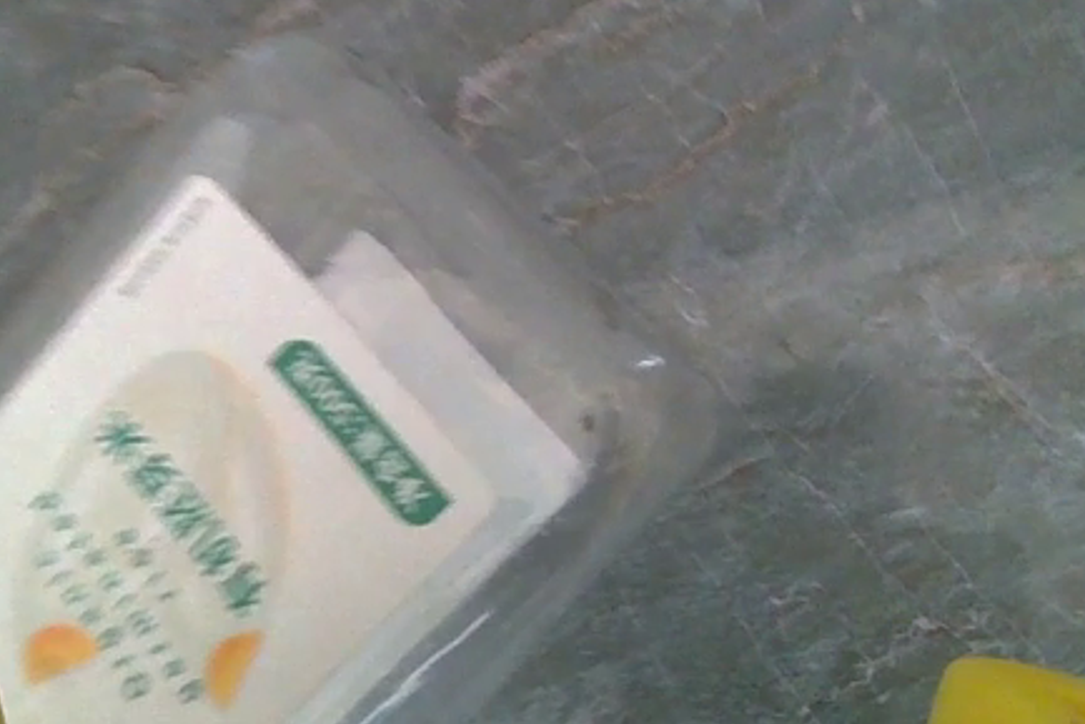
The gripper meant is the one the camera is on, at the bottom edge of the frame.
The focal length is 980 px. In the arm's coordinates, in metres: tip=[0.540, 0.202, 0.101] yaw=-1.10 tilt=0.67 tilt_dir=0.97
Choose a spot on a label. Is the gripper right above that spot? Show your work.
Label: at (181, 524)
Going straight down, the gripper lands at: (619, 599)
Error right in the picture ≈ -0.048 m
Error up in the picture ≈ 0.014 m
Picture right, in the arm's axes = (cos(yaw), sin(yaw)) = (cos(-1.10), sin(-1.10)) = (0.454, -0.891)
Picture up, in the arm's axes = (-sin(yaw), cos(yaw)) = (0.891, 0.454)
Move = error right × picture right + error up × picture up = -0.048 × (0.454, -0.891) + 0.014 × (0.891, 0.454) = (-0.009, 0.049) m
New position = tip + move = (0.540, 0.202) + (-0.009, 0.049) = (0.531, 0.251) m
Distance to move = √((-0.009)² + 0.049²) = 0.050 m
Lined up (within 0.02 m)? 0.050 ≥ 0.02, so no
